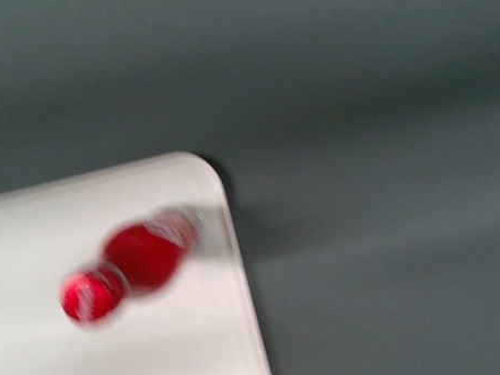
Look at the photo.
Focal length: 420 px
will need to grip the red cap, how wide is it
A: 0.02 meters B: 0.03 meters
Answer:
B: 0.03 meters
